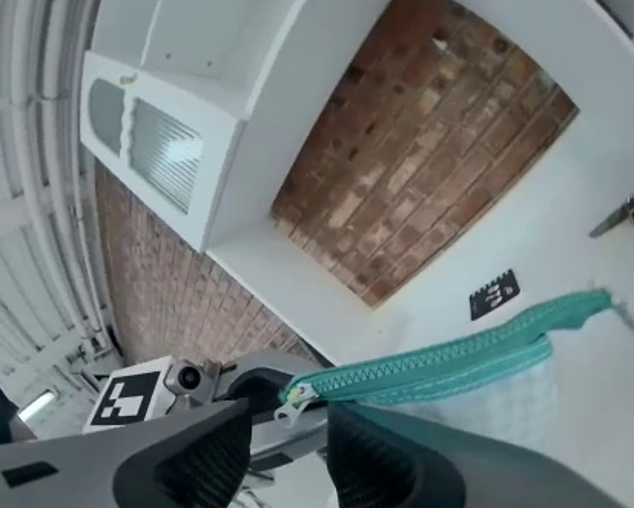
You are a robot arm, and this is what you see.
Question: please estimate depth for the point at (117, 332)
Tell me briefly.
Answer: The point at (117, 332) sits about 2366 millimeters away.

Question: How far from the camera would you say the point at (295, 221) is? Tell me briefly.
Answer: About 738 millimeters from the camera.

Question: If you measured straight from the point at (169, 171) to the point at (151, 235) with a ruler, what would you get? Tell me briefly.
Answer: Around 881 millimeters, point to point.

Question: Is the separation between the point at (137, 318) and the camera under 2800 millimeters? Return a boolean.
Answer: true

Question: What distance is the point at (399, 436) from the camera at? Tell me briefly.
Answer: About 61 millimeters from the camera.

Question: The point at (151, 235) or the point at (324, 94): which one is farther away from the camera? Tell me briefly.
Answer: It's the point at (151, 235).

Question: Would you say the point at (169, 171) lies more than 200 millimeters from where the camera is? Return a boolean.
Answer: true

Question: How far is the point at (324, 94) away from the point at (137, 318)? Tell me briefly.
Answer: ~2286 millimeters

